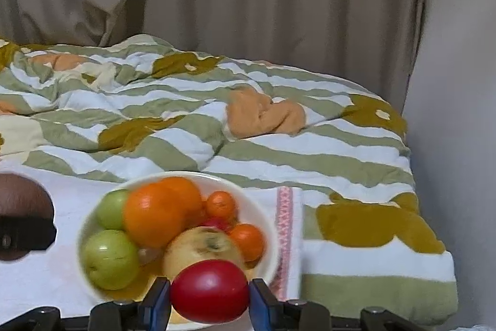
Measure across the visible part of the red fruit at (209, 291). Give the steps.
True span ≈ 2.5 cm
Endpoints: (209, 259), (209, 323)
Span in pixels = 323 - 259 = 64 px
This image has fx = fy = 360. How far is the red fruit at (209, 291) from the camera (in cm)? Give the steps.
Depth = focal length * true span / span in pixels = 360 * 2.5 / 64 = 14.1 cm
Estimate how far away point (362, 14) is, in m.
1.135
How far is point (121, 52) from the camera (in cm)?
121.4
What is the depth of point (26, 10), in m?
1.245
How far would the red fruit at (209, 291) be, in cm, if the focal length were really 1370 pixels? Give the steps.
Depth = focal length * true span / span in pixels = 1370 * 2.5 / 64 = 53.5 cm
